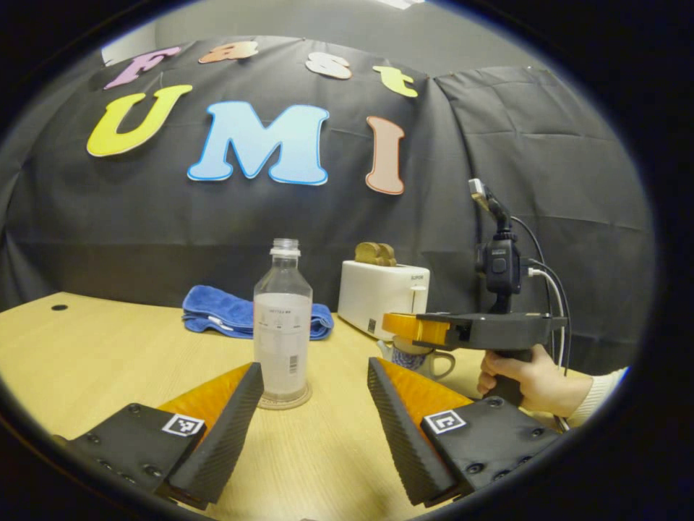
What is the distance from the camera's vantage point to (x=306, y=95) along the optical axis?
0.547 meters

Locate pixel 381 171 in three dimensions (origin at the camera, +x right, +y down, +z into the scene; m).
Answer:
(0.110, -0.298, 0.635)

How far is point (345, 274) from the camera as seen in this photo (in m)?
0.580

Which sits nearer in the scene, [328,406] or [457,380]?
[328,406]

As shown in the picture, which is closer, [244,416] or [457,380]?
[244,416]

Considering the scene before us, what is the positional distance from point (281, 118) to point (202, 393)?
69.5 centimetres

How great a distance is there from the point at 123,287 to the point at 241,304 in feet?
1.136

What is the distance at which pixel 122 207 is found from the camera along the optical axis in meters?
0.363

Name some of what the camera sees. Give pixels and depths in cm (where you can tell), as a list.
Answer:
- round coaster [285, 399]: 20.8 cm
- white patterned teapot [420, 359]: 25.5 cm
- wooden table [84, 361]
- clear water bottle [283, 325]

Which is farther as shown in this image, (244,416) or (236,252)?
(236,252)

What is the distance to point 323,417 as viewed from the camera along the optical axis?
0.196m

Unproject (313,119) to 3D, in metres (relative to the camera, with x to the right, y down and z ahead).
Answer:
(-0.077, -0.469, 0.552)

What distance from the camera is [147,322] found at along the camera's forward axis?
33.6 centimetres

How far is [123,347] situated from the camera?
0.215 m

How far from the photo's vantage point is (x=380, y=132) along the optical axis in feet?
2.094

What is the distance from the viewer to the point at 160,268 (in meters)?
0.424

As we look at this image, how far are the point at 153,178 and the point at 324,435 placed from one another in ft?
2.231

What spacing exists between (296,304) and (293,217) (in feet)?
1.277
